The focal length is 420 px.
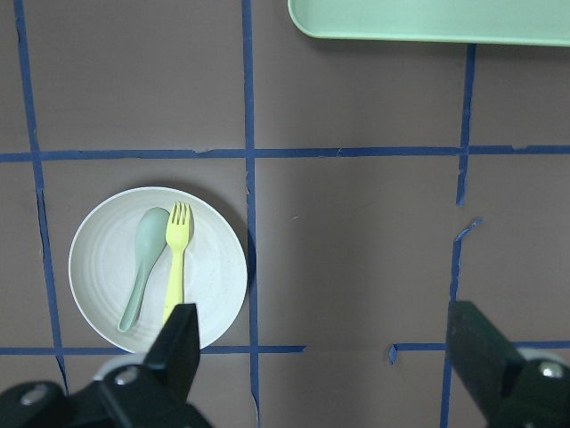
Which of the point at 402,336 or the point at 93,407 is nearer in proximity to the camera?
the point at 93,407

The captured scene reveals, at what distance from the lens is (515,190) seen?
475mm

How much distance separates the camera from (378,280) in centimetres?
49.4

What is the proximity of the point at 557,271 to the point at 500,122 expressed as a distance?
0.19 metres

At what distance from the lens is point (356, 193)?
47.5 cm

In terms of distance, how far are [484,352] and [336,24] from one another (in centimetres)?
39.7

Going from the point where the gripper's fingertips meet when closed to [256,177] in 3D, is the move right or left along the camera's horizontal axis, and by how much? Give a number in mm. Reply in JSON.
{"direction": "left", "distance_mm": 53}

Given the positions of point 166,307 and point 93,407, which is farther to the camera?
point 166,307

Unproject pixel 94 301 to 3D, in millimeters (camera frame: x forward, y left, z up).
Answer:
(483, 229, -104)

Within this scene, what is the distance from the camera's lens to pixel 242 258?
0.47 m

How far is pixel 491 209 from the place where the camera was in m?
0.48

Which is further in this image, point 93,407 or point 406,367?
point 406,367

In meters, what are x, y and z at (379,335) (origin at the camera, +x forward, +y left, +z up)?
(0.507, -0.107, -0.150)

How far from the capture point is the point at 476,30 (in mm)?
437

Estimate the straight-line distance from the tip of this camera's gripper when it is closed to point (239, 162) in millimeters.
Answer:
332

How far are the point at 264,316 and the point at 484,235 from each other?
277 mm

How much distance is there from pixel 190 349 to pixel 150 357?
0.077 feet

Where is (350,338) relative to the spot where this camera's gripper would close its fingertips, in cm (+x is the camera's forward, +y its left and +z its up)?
(34.9, -5.9, -11.5)

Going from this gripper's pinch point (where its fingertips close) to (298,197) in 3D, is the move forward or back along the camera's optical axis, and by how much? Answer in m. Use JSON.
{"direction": "forward", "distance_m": 0.317}

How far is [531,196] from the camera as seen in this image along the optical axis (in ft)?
1.56

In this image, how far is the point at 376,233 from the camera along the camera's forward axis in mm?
484

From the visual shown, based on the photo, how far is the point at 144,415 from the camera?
0.08 m

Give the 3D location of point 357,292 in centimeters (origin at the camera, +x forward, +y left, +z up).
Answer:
(49.7, -7.8, -9.5)

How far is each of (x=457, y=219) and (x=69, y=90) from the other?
45.6 centimetres

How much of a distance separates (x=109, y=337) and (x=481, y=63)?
1.701 ft
